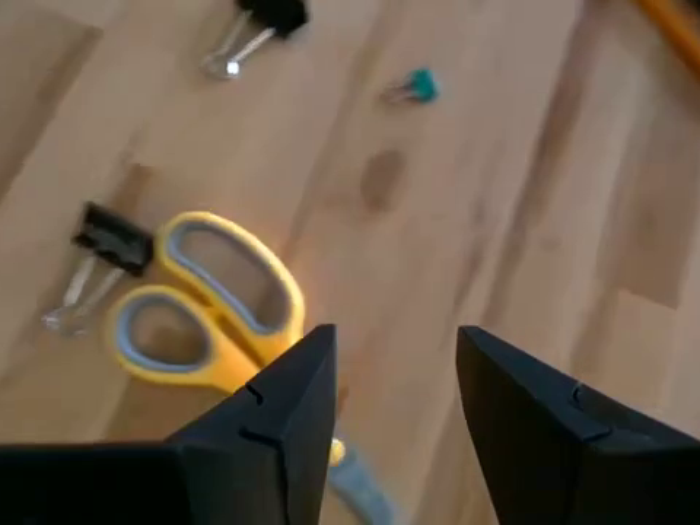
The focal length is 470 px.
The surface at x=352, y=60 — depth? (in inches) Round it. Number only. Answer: 9
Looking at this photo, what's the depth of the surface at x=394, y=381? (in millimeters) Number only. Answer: 206
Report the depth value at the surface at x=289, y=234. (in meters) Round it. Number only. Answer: 0.22
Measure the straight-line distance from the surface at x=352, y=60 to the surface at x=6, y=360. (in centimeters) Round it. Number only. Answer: 21
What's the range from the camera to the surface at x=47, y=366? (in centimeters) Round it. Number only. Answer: 20
